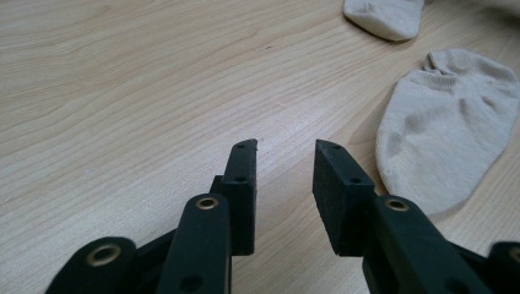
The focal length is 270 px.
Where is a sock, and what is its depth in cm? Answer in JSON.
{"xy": [450, 115], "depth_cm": 19.6}
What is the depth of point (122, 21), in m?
0.22
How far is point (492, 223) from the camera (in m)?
0.16
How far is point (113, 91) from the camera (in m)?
0.18
